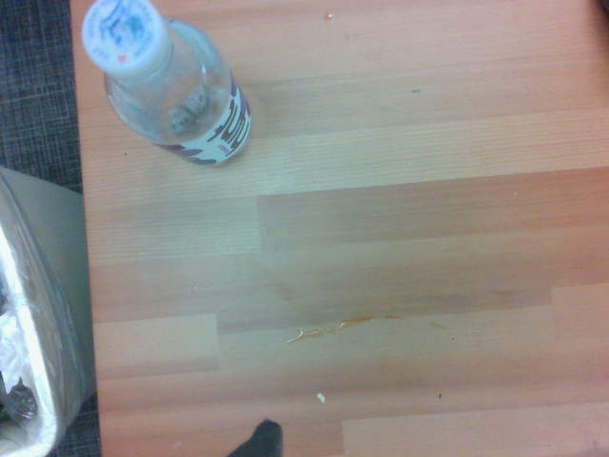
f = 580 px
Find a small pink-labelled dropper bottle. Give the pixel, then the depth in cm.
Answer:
Small pink-labelled dropper bottle not visible
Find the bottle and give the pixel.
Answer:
(176, 86)
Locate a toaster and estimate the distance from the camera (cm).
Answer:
No toaster in this image
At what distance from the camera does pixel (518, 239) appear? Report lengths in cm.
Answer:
44
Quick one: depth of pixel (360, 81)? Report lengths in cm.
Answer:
45
